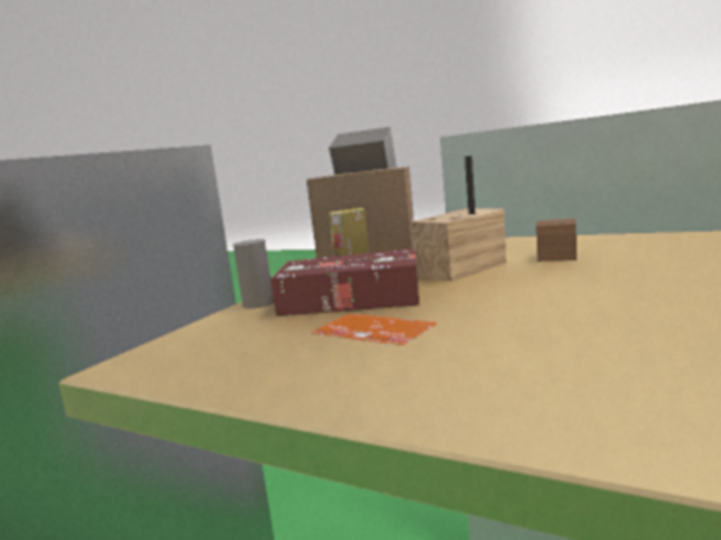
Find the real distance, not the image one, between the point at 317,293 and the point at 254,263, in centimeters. 7.9 cm
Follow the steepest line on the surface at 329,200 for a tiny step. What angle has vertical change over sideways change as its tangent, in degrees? 90°
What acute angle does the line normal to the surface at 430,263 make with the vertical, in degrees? 90°
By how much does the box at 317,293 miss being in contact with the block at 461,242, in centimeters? 2.6 cm
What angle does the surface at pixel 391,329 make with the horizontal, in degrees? 0°
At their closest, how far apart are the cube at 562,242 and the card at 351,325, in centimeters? 21.6 cm
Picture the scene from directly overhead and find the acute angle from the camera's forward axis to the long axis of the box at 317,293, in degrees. 84°
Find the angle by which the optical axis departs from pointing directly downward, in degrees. 78°
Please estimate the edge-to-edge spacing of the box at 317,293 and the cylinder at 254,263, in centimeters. 1.4 cm
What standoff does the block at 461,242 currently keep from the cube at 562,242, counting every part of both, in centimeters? 3.1 cm
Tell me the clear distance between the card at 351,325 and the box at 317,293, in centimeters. 1.0 cm
